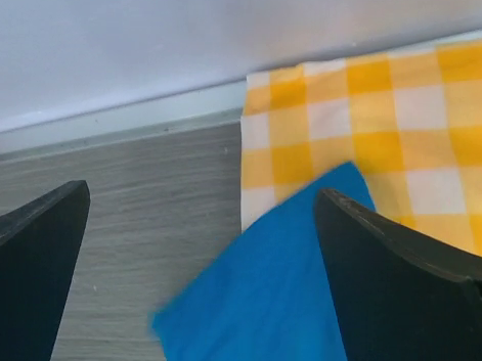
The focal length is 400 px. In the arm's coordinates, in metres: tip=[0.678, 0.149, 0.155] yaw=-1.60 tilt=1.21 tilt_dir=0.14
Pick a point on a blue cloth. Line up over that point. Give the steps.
Blue cloth: pixel (251, 327)
Spot straight below the gripper: (277, 226)
Gap right in the picture ~ -0.020 m
Gap up in the picture ~ -0.060 m
Picture right, in the arm's axes = (cos(yaw), sin(yaw)) = (cos(-1.60), sin(-1.60)) = (-0.029, -1.000)
Picture up, in the arm's axes = (-sin(yaw), cos(yaw)) = (1.000, -0.029)
Move = gap right * picture right + gap up * picture up = -0.020 * (-0.029, -1.000) + (-0.060) * (1.000, -0.029) = (-0.059, 0.022) m
Target = tip + move = (0.678, 0.149) + (-0.059, 0.022) = (0.619, 0.171) m
Distance to move = sqrt((-0.059)**2 + 0.022**2) = 0.063 m
Already lined up (within 0.02 m)? 0.063 >= 0.02, so no
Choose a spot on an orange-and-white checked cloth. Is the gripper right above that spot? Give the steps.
Orange-and-white checked cloth: pixel (433, 123)
Spot straight below the gripper: (277, 226)
Gap right in the picture ~ 0.094 m
Gap up in the picture ~ 0.054 m
Picture right, in the arm's axes = (cos(yaw), sin(yaw)) = (cos(-1.60), sin(-1.60)) = (-0.029, -1.000)
Picture up, in the arm's axes = (-sin(yaw), cos(yaw)) = (1.000, -0.029)
Move = gap right * picture right + gap up * picture up = 0.094 * (-0.029, -1.000) + 0.054 * (1.000, -0.029) = (0.051, -0.096) m
Target = tip + move = (0.678, 0.149) + (0.051, -0.096) = (0.729, 0.053) m
Distance to move = sqrt(0.051**2 + (-0.096)**2) = 0.109 m
Lined up (within 0.02 m)? 0.109 >= 0.02, so no
